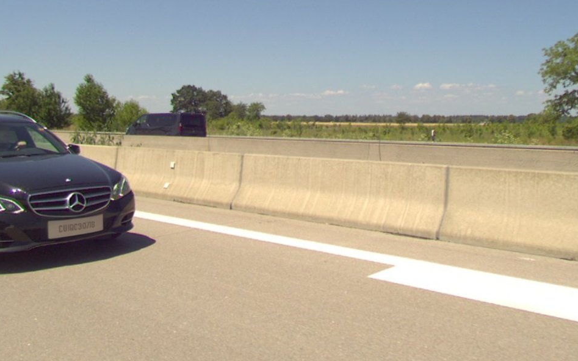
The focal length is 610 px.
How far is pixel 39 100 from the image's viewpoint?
66.5m

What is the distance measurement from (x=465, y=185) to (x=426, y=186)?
494 mm

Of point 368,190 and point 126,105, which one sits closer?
point 368,190

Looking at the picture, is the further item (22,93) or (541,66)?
(22,93)

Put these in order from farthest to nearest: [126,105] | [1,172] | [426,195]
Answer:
1. [126,105]
2. [1,172]
3. [426,195]

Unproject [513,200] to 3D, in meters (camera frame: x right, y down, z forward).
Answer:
(2.43, 0.21, 6.60)

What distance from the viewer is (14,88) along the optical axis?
76939mm

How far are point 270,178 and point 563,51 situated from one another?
53600mm

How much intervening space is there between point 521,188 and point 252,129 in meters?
35.1

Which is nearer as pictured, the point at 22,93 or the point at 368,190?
the point at 368,190

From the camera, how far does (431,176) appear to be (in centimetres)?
722

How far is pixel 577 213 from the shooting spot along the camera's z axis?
6.12m

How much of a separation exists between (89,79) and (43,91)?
43.7 ft

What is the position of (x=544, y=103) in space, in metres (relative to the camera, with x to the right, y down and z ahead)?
(25.49, -7.49, 59.75)

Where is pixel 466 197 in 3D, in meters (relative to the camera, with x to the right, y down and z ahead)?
(2.01, 0.18, 6.93)

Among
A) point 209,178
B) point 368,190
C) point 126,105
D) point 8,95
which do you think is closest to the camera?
point 368,190

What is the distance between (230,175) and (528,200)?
182 inches

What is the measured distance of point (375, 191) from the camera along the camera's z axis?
775 centimetres

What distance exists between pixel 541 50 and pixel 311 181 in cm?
5468

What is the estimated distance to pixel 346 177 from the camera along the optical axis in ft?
26.5

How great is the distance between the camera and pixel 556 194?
6.28 meters

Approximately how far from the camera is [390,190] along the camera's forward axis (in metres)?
7.61

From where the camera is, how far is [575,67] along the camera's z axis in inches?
2101
